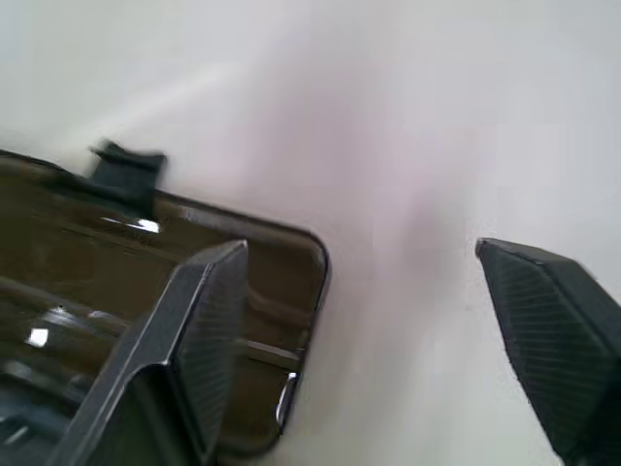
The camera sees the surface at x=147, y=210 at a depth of 169 mm.
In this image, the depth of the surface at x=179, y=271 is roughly 75 mm.
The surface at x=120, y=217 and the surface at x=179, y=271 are 113 mm apart.
